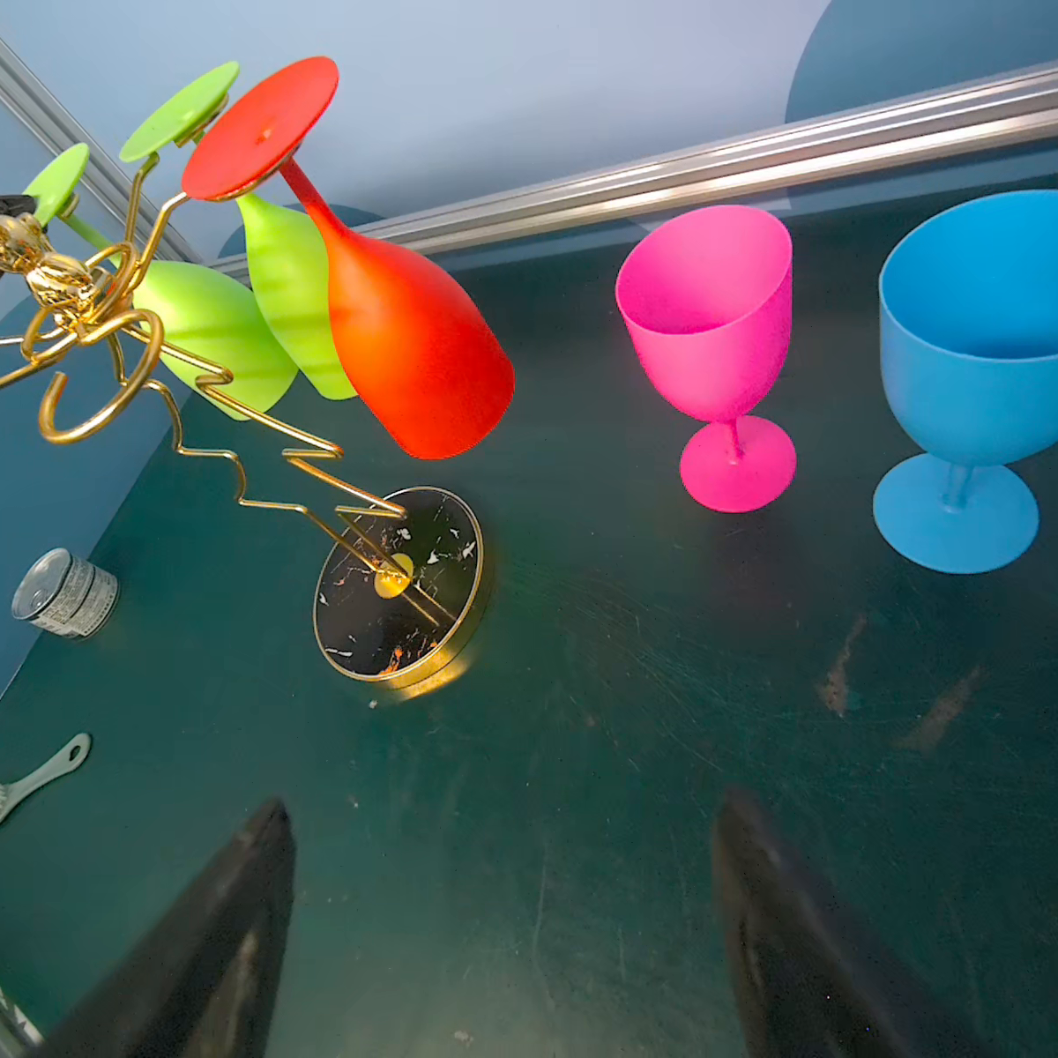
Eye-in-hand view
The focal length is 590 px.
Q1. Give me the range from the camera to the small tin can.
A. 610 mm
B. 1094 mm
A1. A

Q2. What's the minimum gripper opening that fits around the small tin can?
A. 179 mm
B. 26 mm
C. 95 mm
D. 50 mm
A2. C

